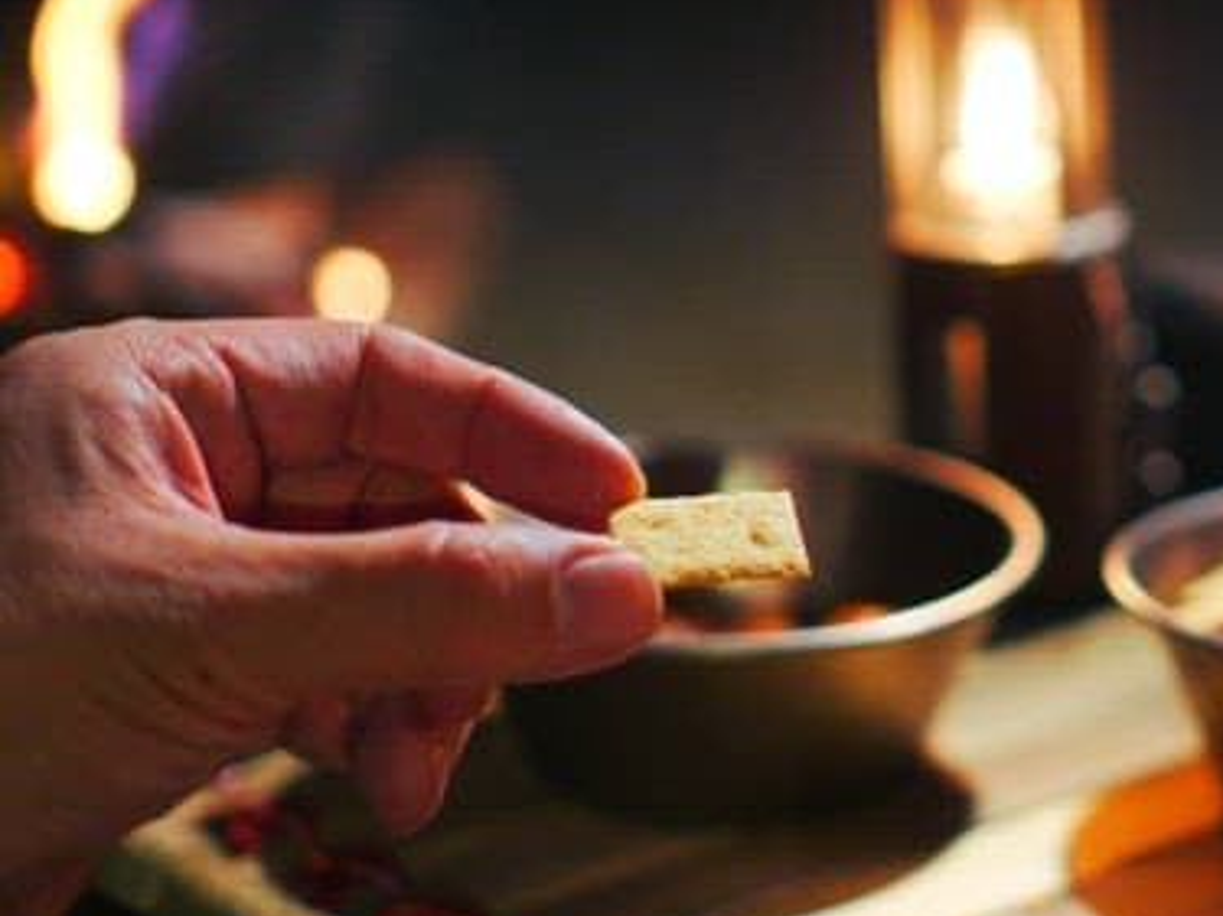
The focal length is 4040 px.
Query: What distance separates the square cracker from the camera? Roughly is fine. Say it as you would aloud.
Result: sixty-four centimetres
